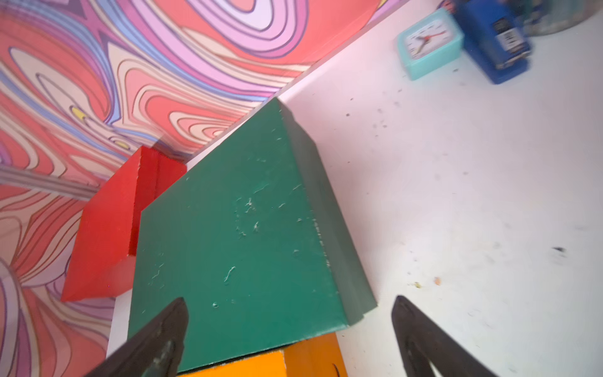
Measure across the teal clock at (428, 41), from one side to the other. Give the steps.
True size ≈ 7.0 cm
Edges: (417, 22), (442, 65)
Size in the image = √((442 - 417)² + (65 - 22)²) = 50 px
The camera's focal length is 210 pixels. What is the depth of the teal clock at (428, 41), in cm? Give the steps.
Distance from the camera = focal length × true size / size in the image = 210 × 7.0 / 50 = 29.4 cm
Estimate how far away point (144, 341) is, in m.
0.070
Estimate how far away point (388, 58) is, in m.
0.341
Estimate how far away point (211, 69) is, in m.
0.435
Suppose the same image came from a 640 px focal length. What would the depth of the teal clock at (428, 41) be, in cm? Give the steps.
Distance from the camera = focal length × true size / size in the image = 640 × 7.0 / 50 = 89.6 cm
